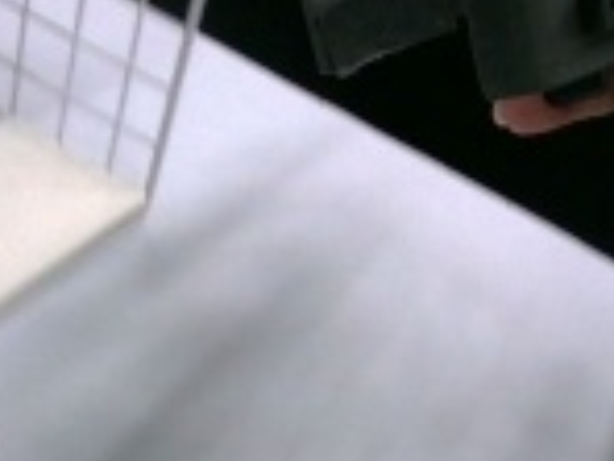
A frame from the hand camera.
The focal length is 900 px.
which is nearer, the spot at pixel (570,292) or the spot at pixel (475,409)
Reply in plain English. Going with the spot at pixel (475,409).
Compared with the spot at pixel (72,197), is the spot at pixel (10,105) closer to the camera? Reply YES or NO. NO.
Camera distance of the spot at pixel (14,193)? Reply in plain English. Its depth is about 0.357 m.
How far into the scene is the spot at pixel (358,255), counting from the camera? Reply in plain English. The camera is 0.426 m from the spot at pixel (358,255).
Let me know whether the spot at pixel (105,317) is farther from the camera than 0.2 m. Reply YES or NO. YES.
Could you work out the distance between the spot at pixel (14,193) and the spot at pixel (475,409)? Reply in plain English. approx 0.203 m
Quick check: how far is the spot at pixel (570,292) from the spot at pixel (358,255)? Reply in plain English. Roughly 0.121 m.
